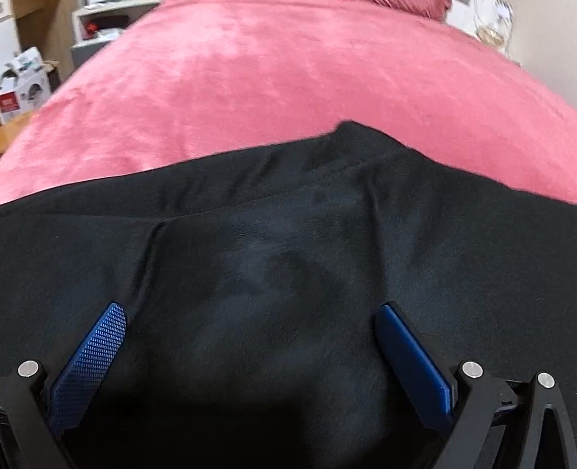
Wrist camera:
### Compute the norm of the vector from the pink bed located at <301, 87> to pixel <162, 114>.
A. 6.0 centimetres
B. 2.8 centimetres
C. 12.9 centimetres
C.

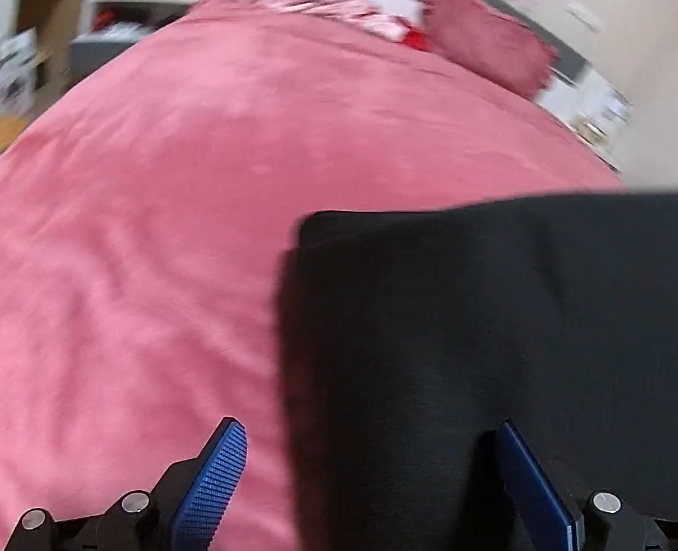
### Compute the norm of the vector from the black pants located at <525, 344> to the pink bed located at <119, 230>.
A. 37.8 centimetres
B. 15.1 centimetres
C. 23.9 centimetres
C.

